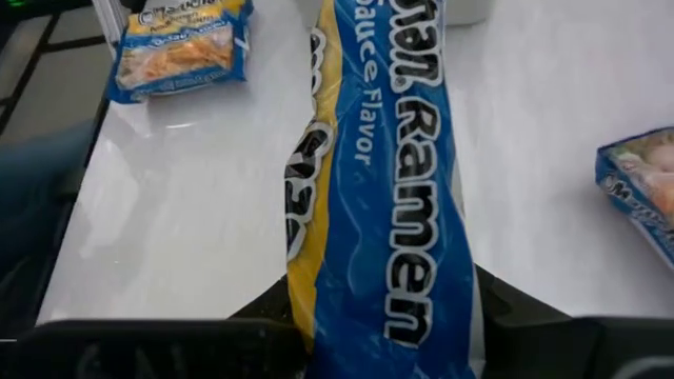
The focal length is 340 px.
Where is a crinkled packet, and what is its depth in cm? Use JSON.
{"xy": [382, 283], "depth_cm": 5.5}
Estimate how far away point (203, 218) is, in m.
0.27
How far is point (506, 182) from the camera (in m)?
0.23
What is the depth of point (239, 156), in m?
0.29
